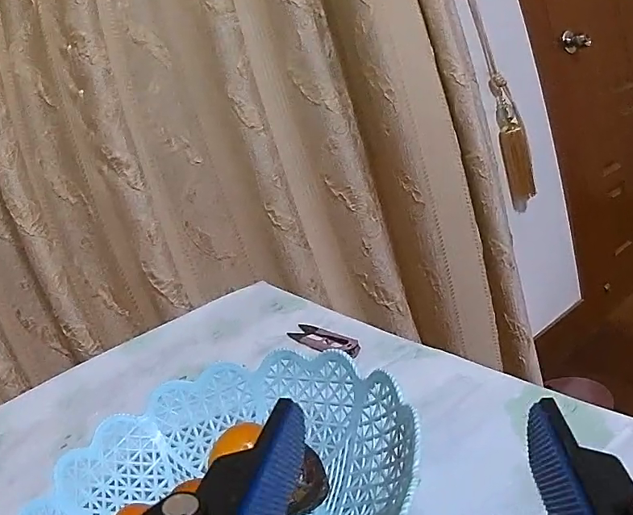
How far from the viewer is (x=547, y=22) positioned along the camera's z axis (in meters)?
1.231

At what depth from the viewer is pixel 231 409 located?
0.286 meters

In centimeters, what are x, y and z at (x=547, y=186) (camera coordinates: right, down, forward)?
(63.9, -20.6, 127.7)

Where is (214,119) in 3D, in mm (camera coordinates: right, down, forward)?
(-177, -231, 810)

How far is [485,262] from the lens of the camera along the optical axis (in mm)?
974

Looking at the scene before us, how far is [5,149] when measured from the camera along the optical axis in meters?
0.584

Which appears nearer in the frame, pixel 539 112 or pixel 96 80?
pixel 96 80

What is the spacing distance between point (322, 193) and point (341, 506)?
705 mm

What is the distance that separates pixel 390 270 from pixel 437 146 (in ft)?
0.819

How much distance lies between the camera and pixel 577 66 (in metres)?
1.306

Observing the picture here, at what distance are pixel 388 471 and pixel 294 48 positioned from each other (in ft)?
2.475

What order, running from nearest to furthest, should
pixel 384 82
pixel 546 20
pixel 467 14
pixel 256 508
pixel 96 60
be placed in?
pixel 256 508 → pixel 96 60 → pixel 384 82 → pixel 467 14 → pixel 546 20

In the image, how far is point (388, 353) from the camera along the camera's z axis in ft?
1.165

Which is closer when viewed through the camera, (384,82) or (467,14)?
(384,82)

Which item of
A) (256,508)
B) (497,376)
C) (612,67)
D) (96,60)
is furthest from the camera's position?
(612,67)

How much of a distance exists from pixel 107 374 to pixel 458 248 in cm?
68.2

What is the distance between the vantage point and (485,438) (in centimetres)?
23.0

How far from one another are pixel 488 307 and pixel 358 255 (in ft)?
1.004

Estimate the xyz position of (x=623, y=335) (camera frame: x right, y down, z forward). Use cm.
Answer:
(101.4, 25.5, 141.1)

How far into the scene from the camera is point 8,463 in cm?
38.6

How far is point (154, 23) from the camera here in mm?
755

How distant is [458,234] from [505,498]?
78.3 centimetres
